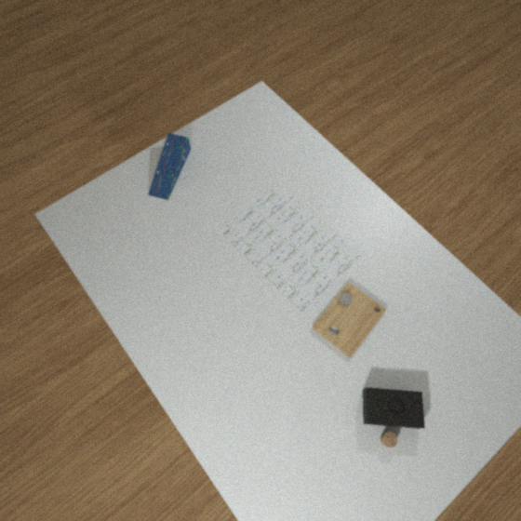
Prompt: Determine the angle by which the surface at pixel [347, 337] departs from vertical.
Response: 90°

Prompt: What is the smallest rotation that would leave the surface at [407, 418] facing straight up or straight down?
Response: 1°

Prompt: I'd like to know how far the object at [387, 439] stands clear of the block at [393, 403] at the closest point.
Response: 1.1 cm

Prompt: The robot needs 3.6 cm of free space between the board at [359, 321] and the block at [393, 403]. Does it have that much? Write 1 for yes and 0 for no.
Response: 1

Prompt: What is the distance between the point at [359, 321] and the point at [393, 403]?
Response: 18.6 cm

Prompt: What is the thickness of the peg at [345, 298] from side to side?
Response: 2.8 cm

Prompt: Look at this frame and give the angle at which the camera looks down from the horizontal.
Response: 66°

